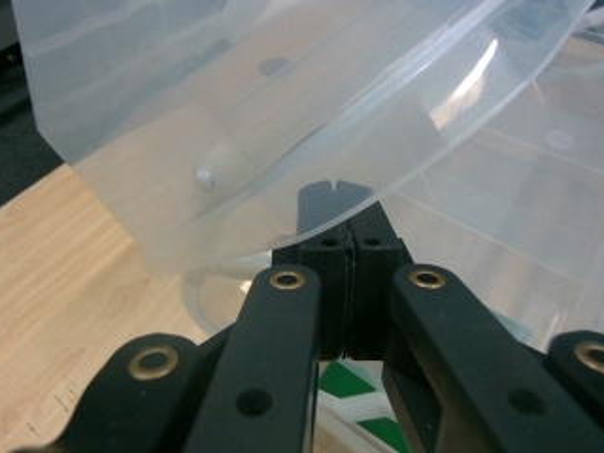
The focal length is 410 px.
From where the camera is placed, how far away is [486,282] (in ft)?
1.004

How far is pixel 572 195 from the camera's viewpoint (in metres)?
0.355

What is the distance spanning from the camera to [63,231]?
364mm

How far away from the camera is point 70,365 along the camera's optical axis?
28.5 centimetres

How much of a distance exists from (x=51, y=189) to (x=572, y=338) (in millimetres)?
443

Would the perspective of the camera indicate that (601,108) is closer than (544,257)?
No

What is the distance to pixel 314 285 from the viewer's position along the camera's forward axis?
0.258 ft

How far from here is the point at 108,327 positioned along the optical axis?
302 millimetres

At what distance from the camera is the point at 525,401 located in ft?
0.169

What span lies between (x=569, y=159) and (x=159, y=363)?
42.9 cm

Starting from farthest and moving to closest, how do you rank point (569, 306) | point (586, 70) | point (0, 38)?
point (0, 38) > point (586, 70) > point (569, 306)

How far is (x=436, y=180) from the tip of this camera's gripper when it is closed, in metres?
0.285

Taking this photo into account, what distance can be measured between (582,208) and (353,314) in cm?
34.3

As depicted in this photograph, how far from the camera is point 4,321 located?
0.309 m

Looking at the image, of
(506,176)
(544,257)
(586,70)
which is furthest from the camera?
(586,70)

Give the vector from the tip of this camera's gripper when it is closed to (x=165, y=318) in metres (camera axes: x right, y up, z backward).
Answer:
(-0.112, -0.066, -0.193)

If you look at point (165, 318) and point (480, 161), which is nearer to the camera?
point (165, 318)

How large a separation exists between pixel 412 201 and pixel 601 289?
15.3 cm

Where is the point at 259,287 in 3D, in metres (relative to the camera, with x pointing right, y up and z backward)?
(-0.008, -0.012, -0.078)

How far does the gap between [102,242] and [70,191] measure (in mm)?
81

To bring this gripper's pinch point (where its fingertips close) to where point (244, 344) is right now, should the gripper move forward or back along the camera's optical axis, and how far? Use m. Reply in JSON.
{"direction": "back", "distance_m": 0.049}

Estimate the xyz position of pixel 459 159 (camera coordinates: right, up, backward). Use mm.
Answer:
(149, 63, -386)

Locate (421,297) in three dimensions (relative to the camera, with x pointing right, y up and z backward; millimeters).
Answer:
(21, -13, -73)

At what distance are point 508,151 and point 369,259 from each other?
1.191 feet

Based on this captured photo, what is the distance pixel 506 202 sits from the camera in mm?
351

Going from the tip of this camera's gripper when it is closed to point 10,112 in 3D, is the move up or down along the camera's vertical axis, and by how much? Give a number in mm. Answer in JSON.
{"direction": "up", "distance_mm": 465}

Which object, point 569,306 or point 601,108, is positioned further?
point 601,108
